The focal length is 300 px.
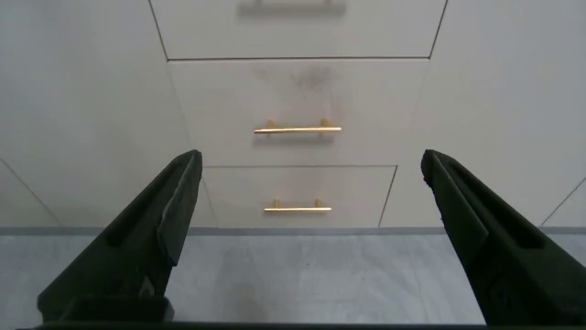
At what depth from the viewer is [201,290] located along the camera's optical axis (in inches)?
28.23

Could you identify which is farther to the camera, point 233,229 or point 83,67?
point 233,229

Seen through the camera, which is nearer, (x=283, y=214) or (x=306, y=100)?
(x=306, y=100)

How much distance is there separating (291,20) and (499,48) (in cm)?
31.8

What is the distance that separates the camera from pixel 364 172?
0.64 m

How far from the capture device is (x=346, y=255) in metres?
0.79

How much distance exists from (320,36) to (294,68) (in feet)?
0.20

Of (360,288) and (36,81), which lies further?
(360,288)

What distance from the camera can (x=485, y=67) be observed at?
18.58 inches

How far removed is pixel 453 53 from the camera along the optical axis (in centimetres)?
45.6

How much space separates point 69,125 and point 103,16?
0.23 meters

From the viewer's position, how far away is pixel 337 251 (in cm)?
79.1

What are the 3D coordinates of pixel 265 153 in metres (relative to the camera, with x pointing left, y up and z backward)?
(0.053, 0.022, -0.594)

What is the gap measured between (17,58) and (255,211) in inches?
20.08

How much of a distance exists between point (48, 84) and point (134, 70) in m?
0.15

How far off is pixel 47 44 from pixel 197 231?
20.51 inches

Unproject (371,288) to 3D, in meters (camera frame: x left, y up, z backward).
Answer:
(-0.195, -0.304, -0.735)

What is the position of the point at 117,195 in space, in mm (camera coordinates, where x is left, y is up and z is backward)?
(398, -71, -680)

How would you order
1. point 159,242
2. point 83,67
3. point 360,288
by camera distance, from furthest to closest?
1. point 360,288
2. point 83,67
3. point 159,242

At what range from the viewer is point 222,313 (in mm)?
696

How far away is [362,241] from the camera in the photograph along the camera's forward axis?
80.6 centimetres

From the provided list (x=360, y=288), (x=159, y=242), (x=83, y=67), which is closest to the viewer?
(x=159, y=242)

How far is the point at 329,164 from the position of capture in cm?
61.8
